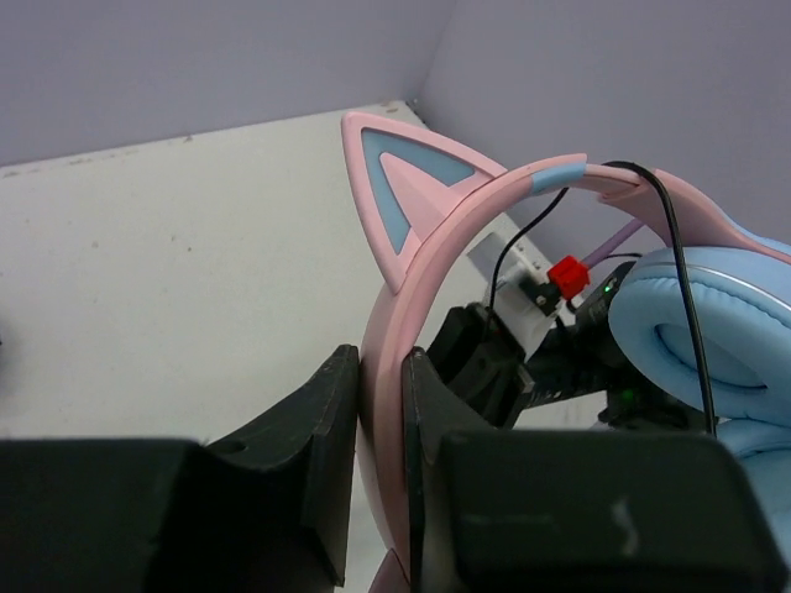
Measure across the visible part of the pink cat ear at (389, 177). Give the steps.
Physical size ≈ 3.8 cm
Edges: (342, 134), (440, 222)
Apparent size = √((440 - 342)² + (222 - 134)²) = 132 px
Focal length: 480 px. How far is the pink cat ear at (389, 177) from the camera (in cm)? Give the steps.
Depth = focal length × physical size / apparent size = 480 × 3.8 / 132 = 13.8 cm
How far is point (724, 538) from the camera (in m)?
0.030
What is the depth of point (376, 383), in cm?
12.8
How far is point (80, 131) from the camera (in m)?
0.637
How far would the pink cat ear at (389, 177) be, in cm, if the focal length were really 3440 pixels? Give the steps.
Depth = focal length × physical size / apparent size = 3440 × 3.8 / 132 = 99.0 cm
